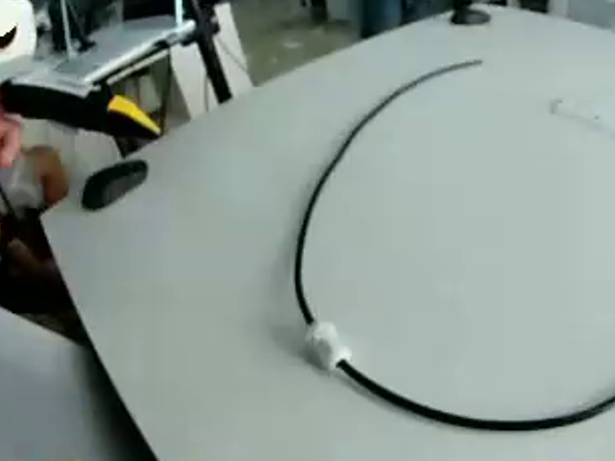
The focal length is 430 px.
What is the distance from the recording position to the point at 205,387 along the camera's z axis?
268 millimetres

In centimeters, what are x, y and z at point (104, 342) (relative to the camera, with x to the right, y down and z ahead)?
(-16.5, 8.9, 31.1)

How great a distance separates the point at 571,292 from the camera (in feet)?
0.918

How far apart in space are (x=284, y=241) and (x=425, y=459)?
0.222 meters

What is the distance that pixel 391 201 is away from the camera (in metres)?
0.399

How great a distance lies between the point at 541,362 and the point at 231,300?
232 mm

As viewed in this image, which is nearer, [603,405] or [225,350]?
[603,405]

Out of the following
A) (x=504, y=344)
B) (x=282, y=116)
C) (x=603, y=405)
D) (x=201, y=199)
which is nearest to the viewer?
(x=603, y=405)

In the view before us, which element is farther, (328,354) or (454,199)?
(454,199)

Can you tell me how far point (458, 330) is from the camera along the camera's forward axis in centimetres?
27.3

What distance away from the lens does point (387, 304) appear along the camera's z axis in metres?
0.303

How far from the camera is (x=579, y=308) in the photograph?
0.267 meters

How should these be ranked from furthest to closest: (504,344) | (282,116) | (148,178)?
(282,116)
(148,178)
(504,344)

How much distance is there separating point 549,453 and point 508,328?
95 mm

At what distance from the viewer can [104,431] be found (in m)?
0.260

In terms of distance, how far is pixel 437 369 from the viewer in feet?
0.832

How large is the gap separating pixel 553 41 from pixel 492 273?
80.7cm

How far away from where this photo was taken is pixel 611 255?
300 mm

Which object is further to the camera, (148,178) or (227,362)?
(148,178)

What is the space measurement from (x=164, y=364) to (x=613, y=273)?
36.2 centimetres

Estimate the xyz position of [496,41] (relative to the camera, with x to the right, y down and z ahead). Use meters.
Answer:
(0.410, -0.416, 0.801)

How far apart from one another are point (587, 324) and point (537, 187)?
17.4 centimetres

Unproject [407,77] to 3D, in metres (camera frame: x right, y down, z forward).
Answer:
(0.163, -0.250, 0.653)
